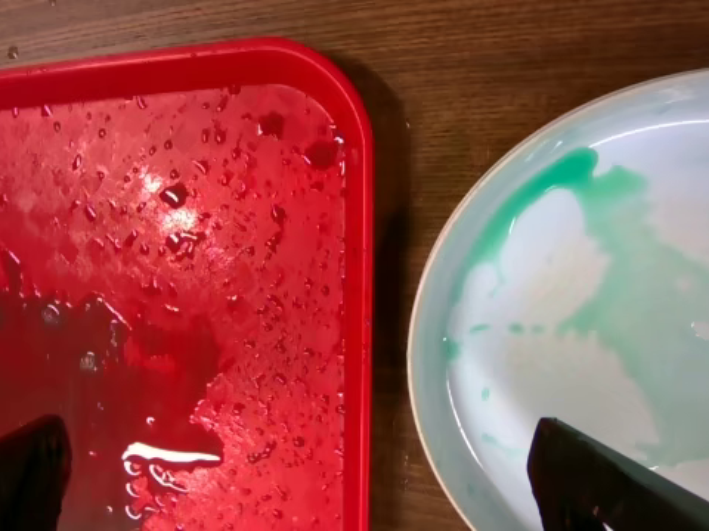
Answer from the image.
What's the fingertip-to-target distance if the target is the plate near x=594, y=311? Reply in plain English.
Answer: The distance separating the plate near x=594, y=311 from the fingertips is 13.9 cm.
